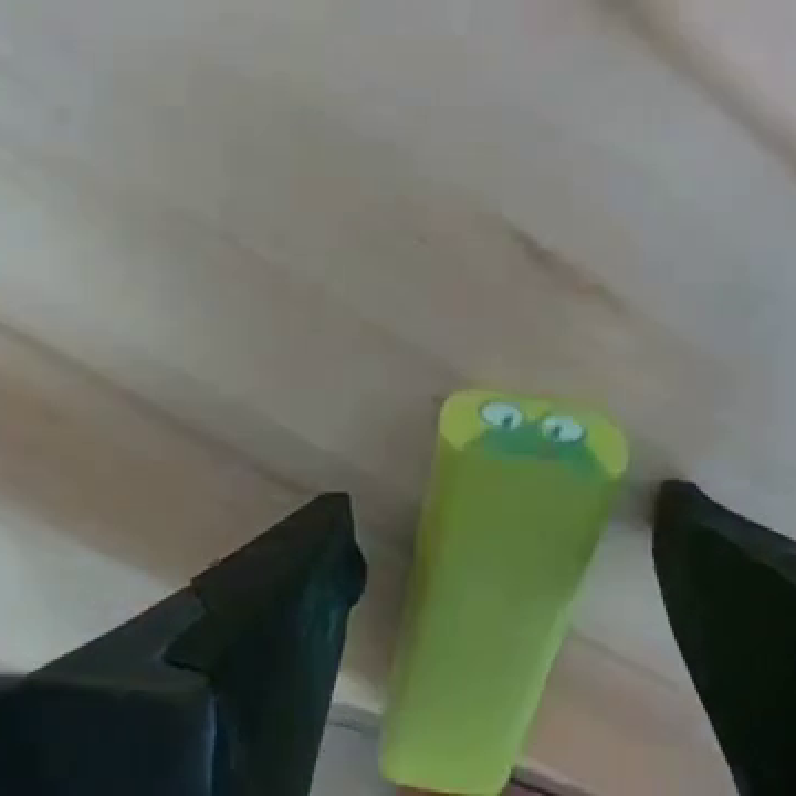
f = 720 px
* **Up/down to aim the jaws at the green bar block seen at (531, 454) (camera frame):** up
